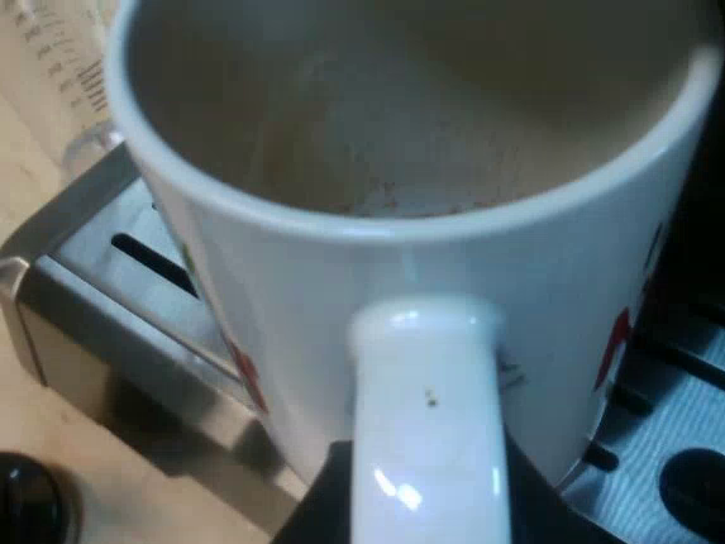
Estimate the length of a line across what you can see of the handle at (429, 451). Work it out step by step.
True size ~ 1.6 cm
Edge pixels: (354, 452), (503, 451)
Apparent size = sqrt((503 - 354)**2 + (452 - 451)**2) = 149 px
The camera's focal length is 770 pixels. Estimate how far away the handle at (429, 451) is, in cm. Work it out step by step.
Distance from the camera = focal length * true size / apparent size = 770 * 1.6 / 149 = 8.3 cm
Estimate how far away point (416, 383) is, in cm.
8.7
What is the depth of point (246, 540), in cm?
22.4
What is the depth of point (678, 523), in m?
0.16
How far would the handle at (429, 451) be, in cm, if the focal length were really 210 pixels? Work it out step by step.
Distance from the camera = focal length * true size / apparent size = 210 * 1.6 / 149 = 2.3 cm
